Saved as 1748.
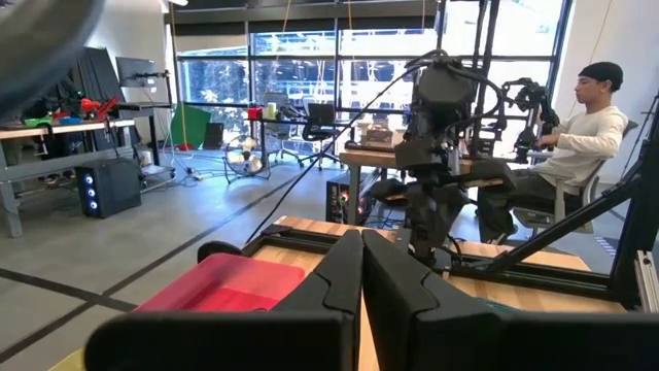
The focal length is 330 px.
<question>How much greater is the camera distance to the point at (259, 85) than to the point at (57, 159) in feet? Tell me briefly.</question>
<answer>The point at (259, 85) is farther by 7.2 feet.</answer>
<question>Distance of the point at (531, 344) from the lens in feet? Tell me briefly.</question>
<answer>Somewhere near 0.1 feet.</answer>
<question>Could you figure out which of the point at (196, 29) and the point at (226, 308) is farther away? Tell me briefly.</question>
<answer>The point at (196, 29), I'd say.</answer>
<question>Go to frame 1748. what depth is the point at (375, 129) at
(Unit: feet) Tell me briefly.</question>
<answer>It's about 7.3 feet away.</answer>
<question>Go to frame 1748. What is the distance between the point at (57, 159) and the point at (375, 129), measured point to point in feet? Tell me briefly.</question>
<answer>They're about 9.1 feet apart.</answer>
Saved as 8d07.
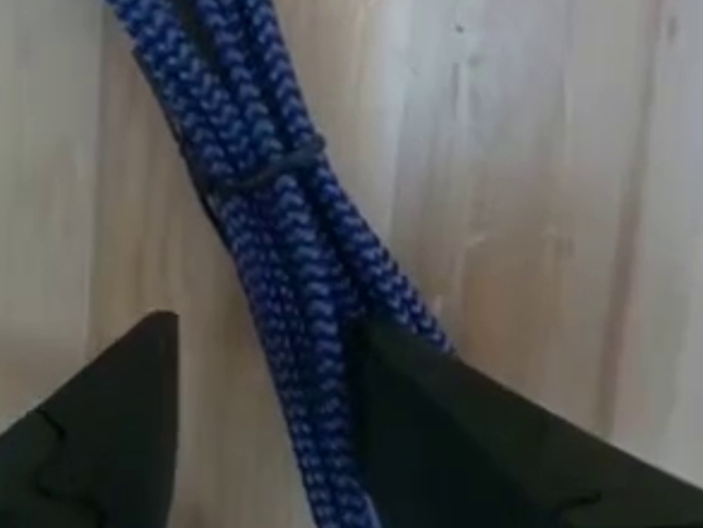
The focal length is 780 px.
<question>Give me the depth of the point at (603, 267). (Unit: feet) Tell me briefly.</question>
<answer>Depth: 0.4 feet.</answer>
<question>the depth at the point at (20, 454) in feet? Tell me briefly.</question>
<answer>Somewhere near 0.2 feet.</answer>
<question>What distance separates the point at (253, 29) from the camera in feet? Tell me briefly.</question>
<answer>Roughly 0.3 feet.</answer>
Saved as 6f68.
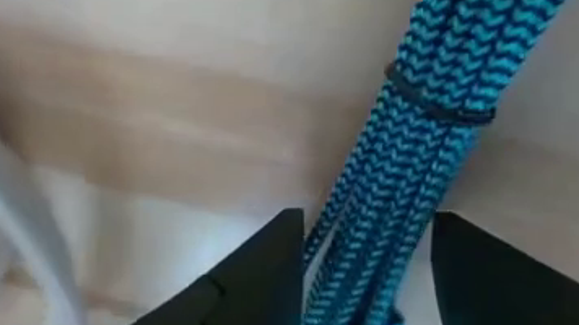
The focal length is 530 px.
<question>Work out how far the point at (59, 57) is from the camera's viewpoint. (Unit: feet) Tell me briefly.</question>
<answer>Roughly 0.4 feet.</answer>
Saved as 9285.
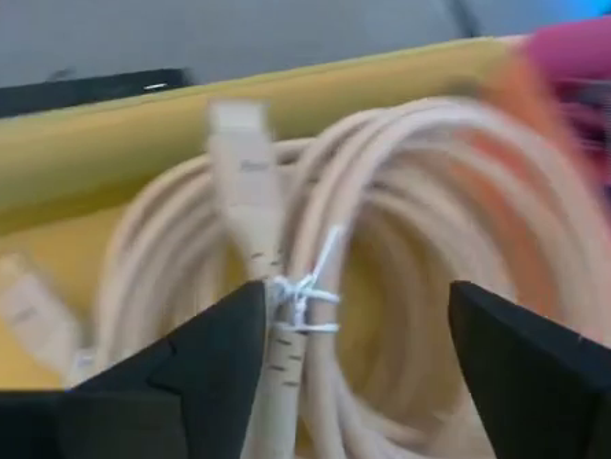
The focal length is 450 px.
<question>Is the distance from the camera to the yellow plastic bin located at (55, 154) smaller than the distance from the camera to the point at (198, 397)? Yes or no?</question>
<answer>No.</answer>
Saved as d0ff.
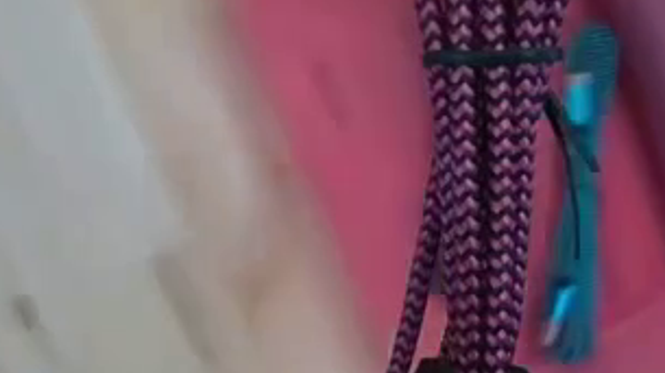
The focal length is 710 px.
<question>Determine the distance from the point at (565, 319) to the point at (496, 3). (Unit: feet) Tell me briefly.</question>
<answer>Just about 0.9 feet.</answer>
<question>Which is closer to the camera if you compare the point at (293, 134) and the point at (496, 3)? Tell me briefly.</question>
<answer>Closer: the point at (496, 3)</answer>
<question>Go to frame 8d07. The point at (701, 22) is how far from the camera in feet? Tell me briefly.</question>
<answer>It's about 0.4 feet away.</answer>
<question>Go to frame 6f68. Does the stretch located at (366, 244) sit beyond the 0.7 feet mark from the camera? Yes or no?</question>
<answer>No.</answer>
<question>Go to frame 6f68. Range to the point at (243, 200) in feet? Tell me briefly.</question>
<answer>That's 0.5 feet.</answer>
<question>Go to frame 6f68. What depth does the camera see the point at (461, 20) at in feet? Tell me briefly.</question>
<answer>I'd say 0.3 feet.</answer>
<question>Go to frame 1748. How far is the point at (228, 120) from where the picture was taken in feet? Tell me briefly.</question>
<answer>I'd estimate 17.4 feet.</answer>
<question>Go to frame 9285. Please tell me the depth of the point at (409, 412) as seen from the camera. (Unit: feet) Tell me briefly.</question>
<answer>Maybe 0.5 feet.</answer>
